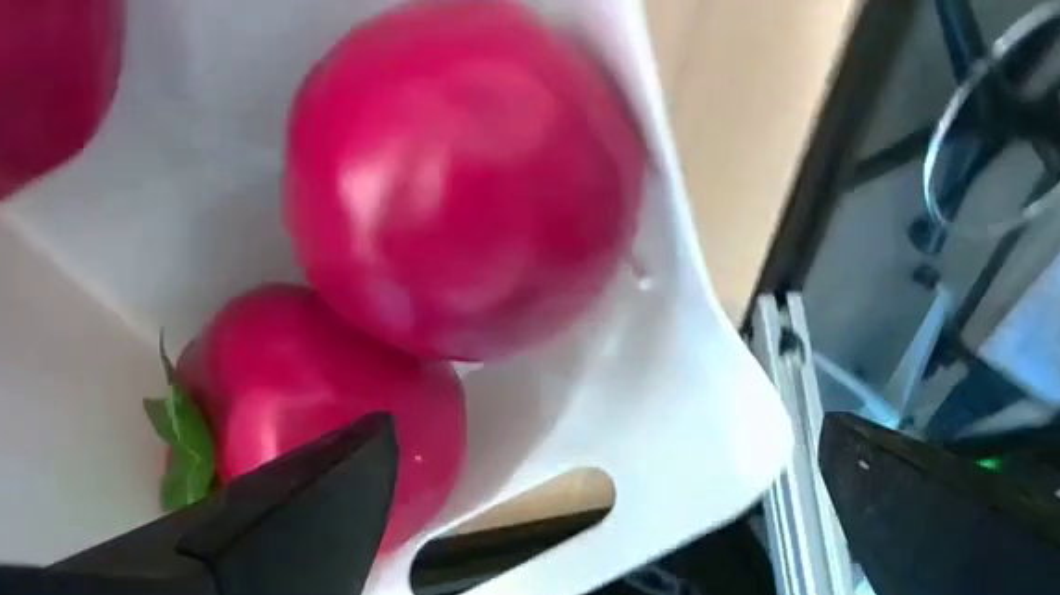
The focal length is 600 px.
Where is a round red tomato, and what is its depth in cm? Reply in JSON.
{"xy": [469, 158], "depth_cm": 9.8}
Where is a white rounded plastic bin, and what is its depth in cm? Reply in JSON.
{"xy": [110, 256], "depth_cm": 14.3}
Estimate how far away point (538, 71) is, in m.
0.102
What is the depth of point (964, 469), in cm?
8.0
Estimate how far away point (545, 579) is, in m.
0.142
